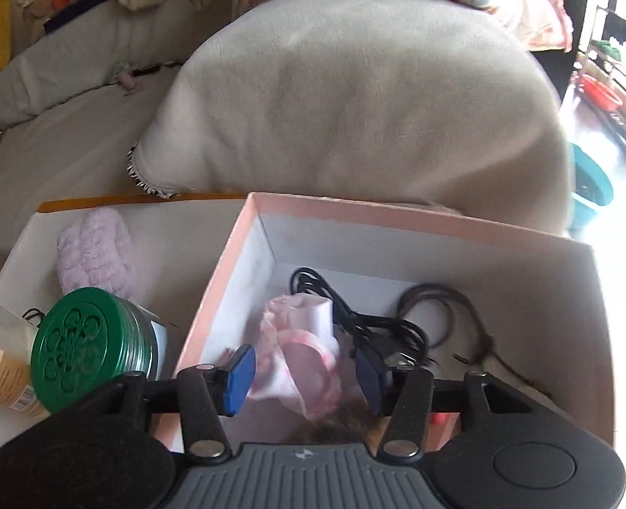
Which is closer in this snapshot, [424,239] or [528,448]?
[528,448]

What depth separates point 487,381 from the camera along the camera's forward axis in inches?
3.02

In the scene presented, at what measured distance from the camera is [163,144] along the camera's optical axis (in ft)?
0.690

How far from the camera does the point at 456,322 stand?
0.184 m

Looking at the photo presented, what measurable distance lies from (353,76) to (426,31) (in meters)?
0.059

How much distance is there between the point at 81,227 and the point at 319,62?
20.2cm

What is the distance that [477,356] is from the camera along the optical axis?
0.170m

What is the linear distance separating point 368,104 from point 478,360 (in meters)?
0.162

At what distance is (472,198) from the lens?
0.641 feet

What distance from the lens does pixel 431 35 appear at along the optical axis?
15.4 centimetres

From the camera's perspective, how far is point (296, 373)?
0.137 m

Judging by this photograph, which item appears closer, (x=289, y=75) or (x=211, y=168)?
(x=289, y=75)

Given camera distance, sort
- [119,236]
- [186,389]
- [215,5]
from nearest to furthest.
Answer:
1. [186,389]
2. [119,236]
3. [215,5]

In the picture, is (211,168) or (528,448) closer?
(528,448)

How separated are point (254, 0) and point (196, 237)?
14.64 inches

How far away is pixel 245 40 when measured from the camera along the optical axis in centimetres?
17.3

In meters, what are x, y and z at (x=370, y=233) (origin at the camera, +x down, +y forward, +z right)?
(-0.011, 0.168, 0.030)

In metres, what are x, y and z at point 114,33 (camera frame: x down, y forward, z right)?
(-0.634, 0.638, -0.546)

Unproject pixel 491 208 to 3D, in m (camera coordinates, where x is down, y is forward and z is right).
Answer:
(-0.032, 0.193, 0.118)

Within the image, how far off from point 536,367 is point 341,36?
0.229 metres

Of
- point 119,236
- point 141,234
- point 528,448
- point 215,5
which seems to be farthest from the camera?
point 215,5

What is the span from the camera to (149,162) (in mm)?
220

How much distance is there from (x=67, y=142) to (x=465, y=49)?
30.38 inches
